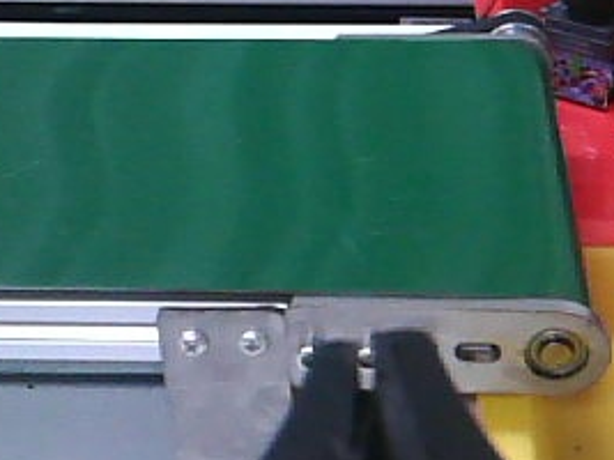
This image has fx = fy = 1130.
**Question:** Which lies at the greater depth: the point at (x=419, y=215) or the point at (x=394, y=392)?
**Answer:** The point at (x=419, y=215) lies farther out.

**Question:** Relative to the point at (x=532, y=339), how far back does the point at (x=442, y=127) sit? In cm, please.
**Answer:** Estimated 7.0 cm.

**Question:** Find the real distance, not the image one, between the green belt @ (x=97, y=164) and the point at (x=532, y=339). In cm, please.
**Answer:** They're about 14.5 cm apart.

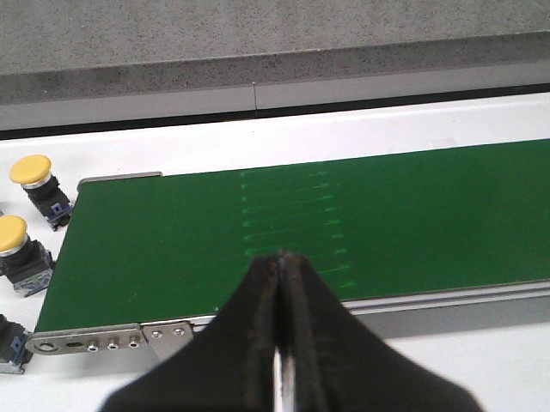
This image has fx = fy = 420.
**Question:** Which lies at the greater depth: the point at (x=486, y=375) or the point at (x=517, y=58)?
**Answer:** The point at (x=517, y=58) lies farther out.

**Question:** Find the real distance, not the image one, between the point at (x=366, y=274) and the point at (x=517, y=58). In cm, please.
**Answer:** They're about 39.5 cm apart.

